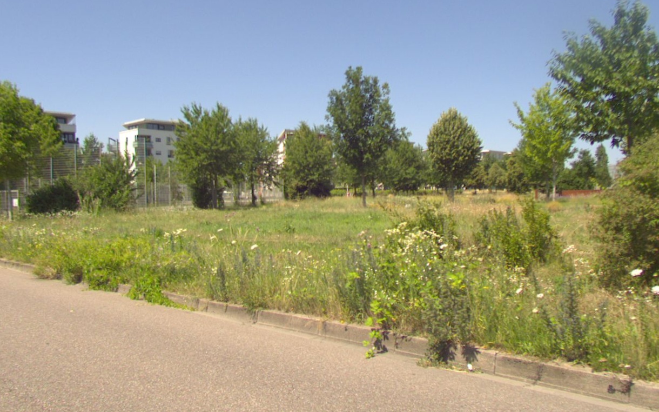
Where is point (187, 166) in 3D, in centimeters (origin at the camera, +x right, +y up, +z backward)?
(-1188, 322, -4438)

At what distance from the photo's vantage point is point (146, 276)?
27.9 feet

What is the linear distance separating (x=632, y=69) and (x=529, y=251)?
6345 mm

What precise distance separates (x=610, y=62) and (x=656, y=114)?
8.30ft

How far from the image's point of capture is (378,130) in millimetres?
34925

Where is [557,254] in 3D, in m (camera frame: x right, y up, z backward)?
(3.48, -0.72, -8.53)

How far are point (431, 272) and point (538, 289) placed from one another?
1.52 metres

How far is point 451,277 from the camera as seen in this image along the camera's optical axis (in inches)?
213

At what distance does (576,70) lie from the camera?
13.7 meters

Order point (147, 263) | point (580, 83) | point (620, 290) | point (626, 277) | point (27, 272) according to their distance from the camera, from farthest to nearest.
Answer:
point (580, 83)
point (27, 272)
point (147, 263)
point (620, 290)
point (626, 277)

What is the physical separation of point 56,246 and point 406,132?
27595 millimetres

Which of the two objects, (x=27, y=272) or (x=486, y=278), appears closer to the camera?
(x=486, y=278)

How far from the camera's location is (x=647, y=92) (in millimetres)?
12816

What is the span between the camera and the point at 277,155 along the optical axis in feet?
197

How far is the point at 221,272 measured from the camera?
29.4 ft

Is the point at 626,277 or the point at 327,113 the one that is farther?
the point at 327,113

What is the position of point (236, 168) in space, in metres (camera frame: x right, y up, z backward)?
(-9.07, 3.52, -51.68)

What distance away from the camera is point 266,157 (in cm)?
5972

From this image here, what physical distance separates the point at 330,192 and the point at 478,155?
26698 millimetres

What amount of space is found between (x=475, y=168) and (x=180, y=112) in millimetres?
25113

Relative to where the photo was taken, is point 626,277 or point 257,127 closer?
point 626,277

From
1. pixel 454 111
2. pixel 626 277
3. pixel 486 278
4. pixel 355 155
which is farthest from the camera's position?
pixel 454 111

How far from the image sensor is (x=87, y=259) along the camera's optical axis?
33.4 feet
